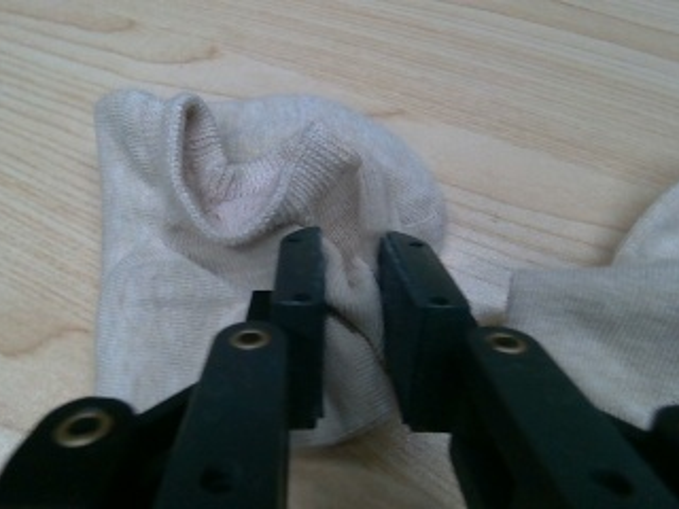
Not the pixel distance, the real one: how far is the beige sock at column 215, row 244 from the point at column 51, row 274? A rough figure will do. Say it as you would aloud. Two inches.
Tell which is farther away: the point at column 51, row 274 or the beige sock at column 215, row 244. The point at column 51, row 274.
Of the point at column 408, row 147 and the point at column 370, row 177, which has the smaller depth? The point at column 370, row 177.
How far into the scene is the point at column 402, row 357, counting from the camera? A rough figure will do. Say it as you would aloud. Three inches.
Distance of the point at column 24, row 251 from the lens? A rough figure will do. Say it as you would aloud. Five inches.
